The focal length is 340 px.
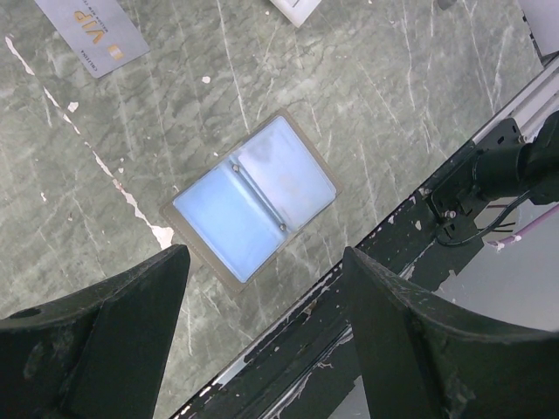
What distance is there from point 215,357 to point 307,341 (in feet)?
0.305

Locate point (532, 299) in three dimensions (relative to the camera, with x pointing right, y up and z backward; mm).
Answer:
(372, -129, -496)

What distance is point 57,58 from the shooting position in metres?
0.265

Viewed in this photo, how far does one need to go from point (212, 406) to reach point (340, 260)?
186 millimetres

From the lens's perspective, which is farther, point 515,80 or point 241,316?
point 515,80

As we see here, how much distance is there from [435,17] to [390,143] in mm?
186

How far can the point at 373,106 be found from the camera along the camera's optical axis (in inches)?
15.23

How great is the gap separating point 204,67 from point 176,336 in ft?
0.792

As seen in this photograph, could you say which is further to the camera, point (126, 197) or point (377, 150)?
point (377, 150)

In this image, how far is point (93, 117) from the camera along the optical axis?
274 mm

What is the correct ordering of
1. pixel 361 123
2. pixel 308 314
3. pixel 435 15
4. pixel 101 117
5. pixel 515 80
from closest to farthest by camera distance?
1. pixel 101 117
2. pixel 308 314
3. pixel 361 123
4. pixel 435 15
5. pixel 515 80

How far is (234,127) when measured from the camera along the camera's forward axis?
0.321 metres

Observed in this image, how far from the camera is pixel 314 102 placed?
1.169 ft

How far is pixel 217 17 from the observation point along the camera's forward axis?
1.040ft

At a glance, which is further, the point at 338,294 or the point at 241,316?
the point at 338,294

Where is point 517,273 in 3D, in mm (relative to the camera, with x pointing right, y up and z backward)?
(340, -88, -482)

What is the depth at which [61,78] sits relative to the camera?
0.872ft

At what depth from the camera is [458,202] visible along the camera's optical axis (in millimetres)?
423

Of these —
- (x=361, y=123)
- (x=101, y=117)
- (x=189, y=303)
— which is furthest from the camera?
(x=361, y=123)

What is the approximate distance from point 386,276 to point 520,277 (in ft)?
1.598

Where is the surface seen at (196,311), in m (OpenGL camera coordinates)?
(-0.073, -0.088, -0.303)

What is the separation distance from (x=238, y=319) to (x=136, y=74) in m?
0.235

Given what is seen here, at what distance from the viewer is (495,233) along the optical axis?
0.462 metres
